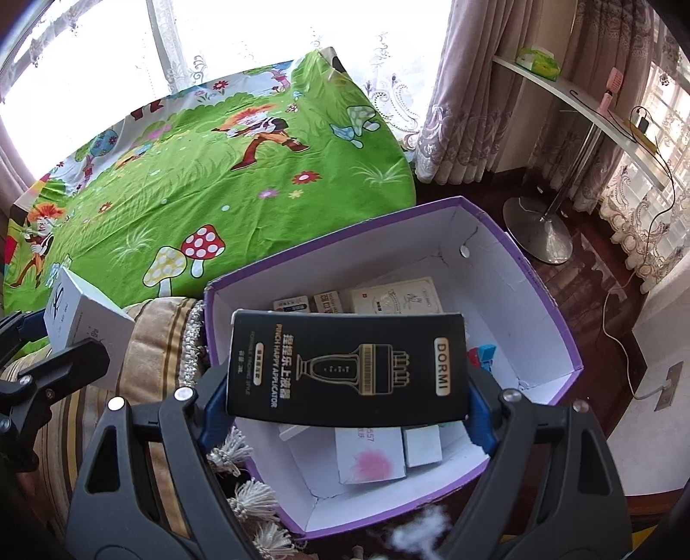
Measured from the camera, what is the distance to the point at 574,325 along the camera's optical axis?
82.7 centimetres

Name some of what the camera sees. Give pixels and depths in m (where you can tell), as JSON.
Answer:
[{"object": "open purple storage box", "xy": [539, 275]}, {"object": "black carton", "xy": [347, 369], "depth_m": 0.079}, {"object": "green cartoon bedsheet", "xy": [207, 172], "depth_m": 0.344}, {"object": "striped tasselled cushion", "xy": [160, 345], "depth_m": 0.161}]

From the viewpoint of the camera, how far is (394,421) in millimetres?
72

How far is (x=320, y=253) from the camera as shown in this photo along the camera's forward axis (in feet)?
0.87

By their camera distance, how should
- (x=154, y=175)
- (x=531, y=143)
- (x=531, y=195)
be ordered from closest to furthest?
(x=154, y=175)
(x=531, y=143)
(x=531, y=195)

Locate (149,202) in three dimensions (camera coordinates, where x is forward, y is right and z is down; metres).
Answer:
(0.314, -0.308, -0.100)

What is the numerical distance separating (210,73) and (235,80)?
0.10m

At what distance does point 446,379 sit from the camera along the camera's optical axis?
3.03 inches

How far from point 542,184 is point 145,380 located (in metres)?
1.77

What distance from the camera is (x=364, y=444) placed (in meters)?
0.21

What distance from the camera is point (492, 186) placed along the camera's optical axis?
1.21 metres

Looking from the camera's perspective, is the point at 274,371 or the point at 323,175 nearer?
the point at 274,371

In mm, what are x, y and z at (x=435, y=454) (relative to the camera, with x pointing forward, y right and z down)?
(198, 82, 179)

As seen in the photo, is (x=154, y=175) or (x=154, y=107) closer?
(x=154, y=175)

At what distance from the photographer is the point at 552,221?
103.0 cm

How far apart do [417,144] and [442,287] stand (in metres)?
0.92

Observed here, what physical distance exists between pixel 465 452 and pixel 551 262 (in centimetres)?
114.8

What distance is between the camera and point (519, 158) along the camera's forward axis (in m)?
1.14
